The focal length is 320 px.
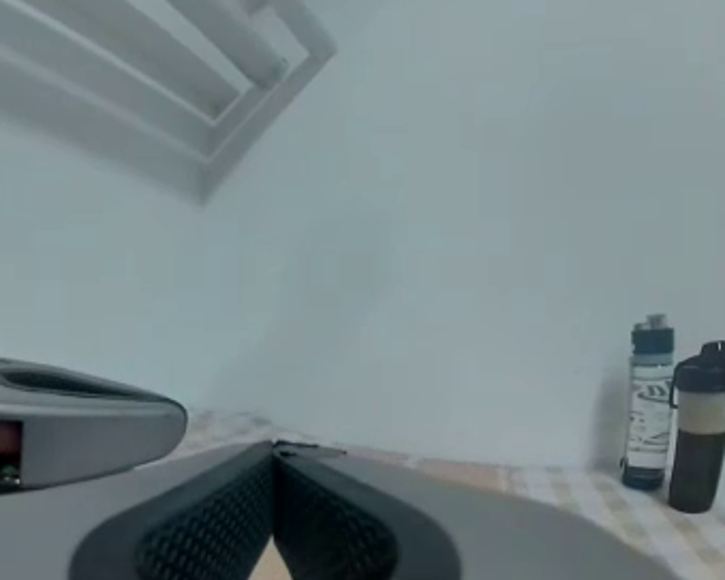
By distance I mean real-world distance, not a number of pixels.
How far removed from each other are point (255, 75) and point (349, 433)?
1.16m

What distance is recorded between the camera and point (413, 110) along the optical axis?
0.78 metres

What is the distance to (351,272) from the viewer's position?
772 millimetres

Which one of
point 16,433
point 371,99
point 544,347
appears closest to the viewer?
point 16,433

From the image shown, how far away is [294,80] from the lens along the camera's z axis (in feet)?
3.18

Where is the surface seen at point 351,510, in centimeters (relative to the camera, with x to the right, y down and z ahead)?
(0.0, 5.5, 7.2)

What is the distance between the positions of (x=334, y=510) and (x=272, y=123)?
3.674ft

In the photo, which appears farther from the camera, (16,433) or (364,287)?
(364,287)

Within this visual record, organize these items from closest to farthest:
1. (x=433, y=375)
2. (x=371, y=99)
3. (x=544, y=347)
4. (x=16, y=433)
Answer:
(x=16, y=433)
(x=544, y=347)
(x=433, y=375)
(x=371, y=99)

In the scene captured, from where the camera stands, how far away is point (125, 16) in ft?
2.02

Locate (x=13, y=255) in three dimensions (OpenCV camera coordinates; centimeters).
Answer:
(-77.4, -7.7, 45.4)

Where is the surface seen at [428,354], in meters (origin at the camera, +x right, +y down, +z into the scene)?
(0.139, 0.131, 0.677)

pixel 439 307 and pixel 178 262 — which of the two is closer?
pixel 439 307

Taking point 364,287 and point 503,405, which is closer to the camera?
point 503,405

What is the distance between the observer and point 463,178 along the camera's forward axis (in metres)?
0.71

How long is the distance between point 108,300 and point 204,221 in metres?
0.45

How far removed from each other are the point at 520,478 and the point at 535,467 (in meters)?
0.06

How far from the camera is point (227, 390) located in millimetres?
852

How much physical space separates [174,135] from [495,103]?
3.275 feet

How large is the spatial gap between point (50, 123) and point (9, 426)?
0.97 metres

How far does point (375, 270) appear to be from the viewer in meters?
0.75

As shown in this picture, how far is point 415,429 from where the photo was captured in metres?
0.66

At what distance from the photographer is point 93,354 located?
0.63 meters
